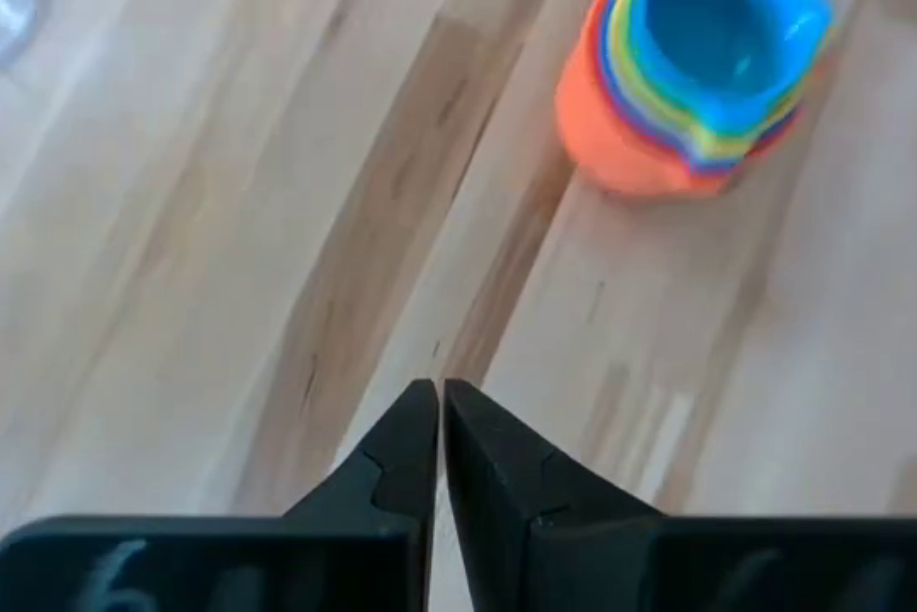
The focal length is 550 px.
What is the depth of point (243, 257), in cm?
24.3
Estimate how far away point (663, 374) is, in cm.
24.1
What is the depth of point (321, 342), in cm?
23.9
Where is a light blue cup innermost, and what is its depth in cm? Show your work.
Position in the image: (724, 51)
Edges: (641, 68), (809, 68)
Span in pixels = 809 - 641 = 168 px
Physical span ≈ 5.5 cm
Distance from the camera = focal length * physical span / span in pixels = 550 * 5.5 / 168 = 18.0 cm
